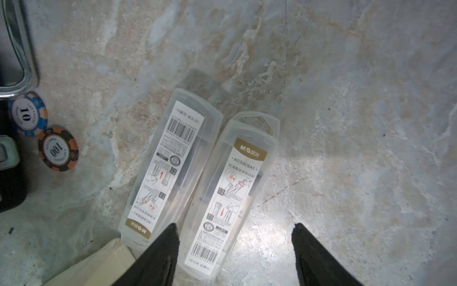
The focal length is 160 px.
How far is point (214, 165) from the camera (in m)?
0.12
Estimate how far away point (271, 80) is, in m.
0.13
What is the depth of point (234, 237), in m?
0.13
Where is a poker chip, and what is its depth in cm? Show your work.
Pixel: (57, 146)
Edges: (58, 127), (58, 171)
Span in the image = 171 - 127 = 44 px
Actual span ≈ 4.0 cm
Depth = focal length × actual span / span in the image = 160 × 4.0 / 44 = 14.5 cm
